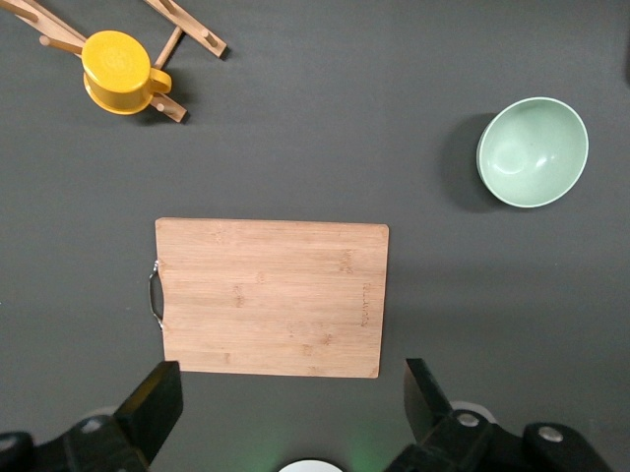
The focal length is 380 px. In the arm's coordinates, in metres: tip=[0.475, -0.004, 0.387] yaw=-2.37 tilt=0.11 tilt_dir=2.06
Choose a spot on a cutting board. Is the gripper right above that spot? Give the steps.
Cutting board: at (268, 297)
Where the gripper would land: (318, 233)
Error right in the picture: about -0.075 m
Error up in the picture: about -0.094 m
Picture right, in the arm's axes = (cos(yaw), sin(yaw)) = (cos(-2.37), sin(-2.37)) = (-0.717, -0.697)
Picture up, in the arm's axes = (-sin(yaw), cos(yaw)) = (0.697, -0.717)
Move = error right * picture right + error up * picture up = -0.075 * (-0.717, -0.697) + (-0.094) * (0.697, -0.717) = (-0.012, 0.120) m
Goal = tip + move = (0.475, -0.004) + (-0.012, 0.120) = (0.463, 0.116) m
Distance to move = sqrt((-0.012)^2 + 0.120^2) = 0.121 m
Lined up (within 0.02 m)? 0.121 >= 0.02, so no
